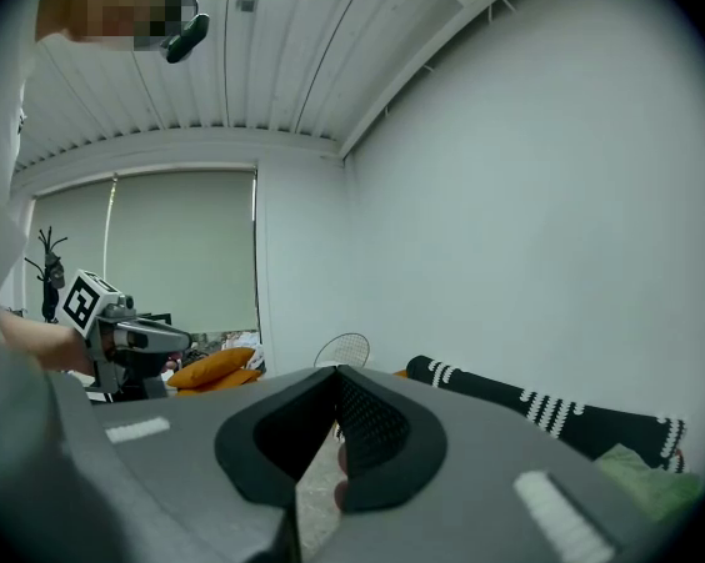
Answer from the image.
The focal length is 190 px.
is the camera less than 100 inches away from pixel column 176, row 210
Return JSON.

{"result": true}

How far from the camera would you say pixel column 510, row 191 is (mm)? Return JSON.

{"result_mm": 660}

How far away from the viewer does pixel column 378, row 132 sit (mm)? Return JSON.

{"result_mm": 1432}

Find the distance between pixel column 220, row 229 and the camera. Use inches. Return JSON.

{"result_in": 60.5}

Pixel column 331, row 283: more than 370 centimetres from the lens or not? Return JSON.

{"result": false}

